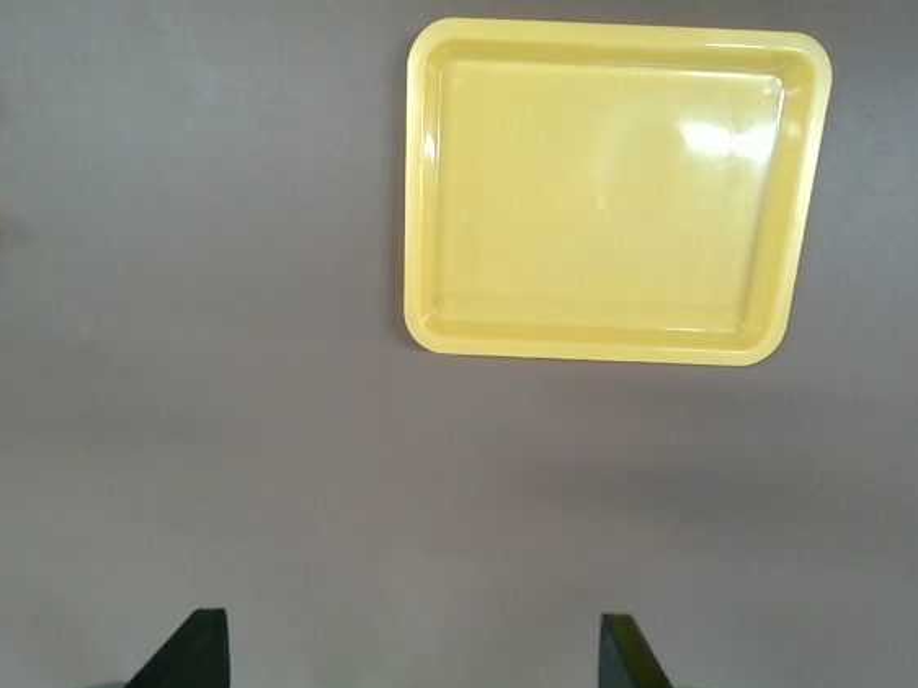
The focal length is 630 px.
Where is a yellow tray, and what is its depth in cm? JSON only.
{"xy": [613, 196], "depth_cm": 54.4}
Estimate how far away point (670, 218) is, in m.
0.549
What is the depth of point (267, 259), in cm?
56.4
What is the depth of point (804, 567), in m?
0.641
